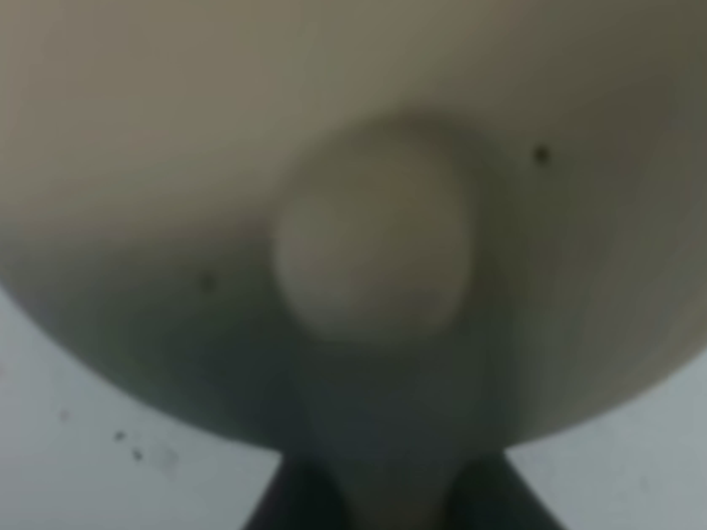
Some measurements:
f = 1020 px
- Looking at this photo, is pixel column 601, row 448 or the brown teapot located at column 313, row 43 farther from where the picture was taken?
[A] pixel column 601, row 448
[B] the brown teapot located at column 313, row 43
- A
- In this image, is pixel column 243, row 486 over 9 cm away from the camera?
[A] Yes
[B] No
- A
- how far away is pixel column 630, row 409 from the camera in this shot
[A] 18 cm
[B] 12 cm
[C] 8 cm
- A
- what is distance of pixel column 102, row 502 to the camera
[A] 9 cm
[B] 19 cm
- B
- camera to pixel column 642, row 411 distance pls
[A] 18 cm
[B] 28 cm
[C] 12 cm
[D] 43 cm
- A
